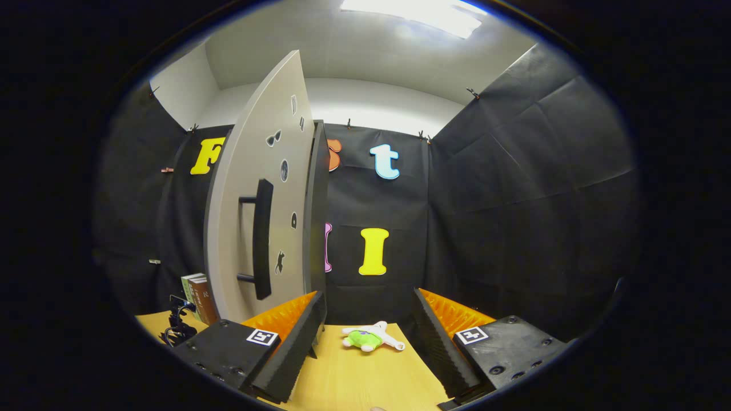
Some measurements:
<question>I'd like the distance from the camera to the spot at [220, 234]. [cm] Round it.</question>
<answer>Its depth is about 13 cm.</answer>
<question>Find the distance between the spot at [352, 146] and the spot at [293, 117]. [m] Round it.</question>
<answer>It's about 0.76 m.</answer>
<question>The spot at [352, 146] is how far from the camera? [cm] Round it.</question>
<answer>Roughly 105 cm.</answer>
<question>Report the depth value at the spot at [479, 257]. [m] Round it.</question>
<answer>Its depth is about 0.66 m.</answer>
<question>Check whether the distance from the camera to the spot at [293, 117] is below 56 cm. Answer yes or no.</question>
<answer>Yes</answer>
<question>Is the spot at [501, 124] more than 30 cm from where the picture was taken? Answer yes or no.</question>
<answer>Yes</answer>
